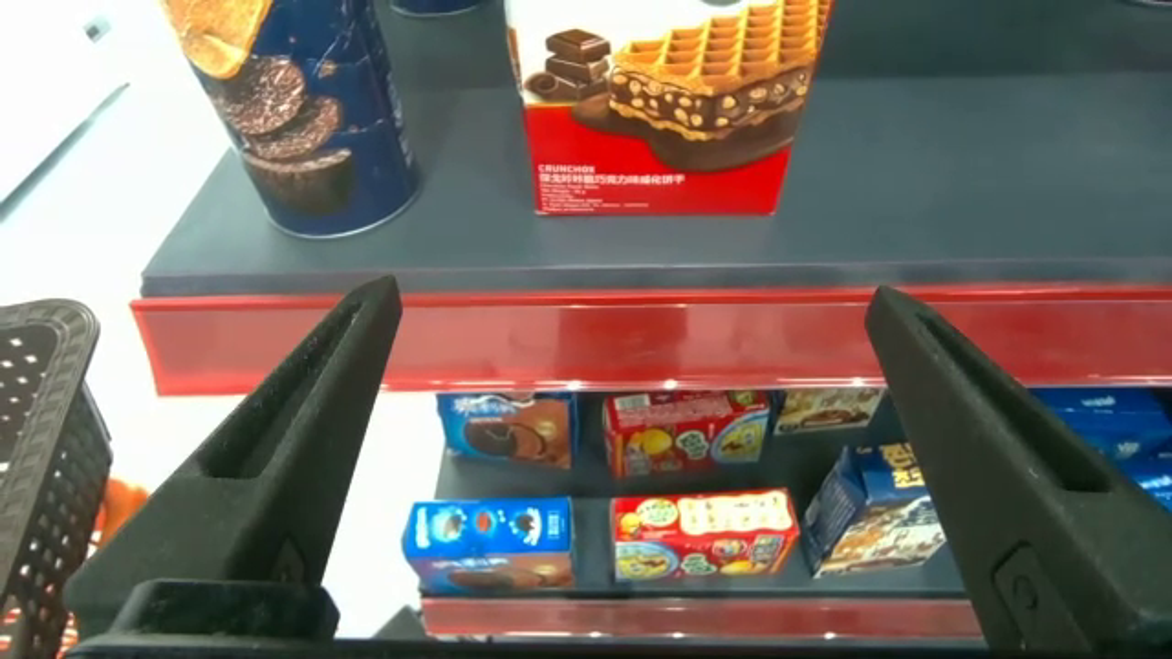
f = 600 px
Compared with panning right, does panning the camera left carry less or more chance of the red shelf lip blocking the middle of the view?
less
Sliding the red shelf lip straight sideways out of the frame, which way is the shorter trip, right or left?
right
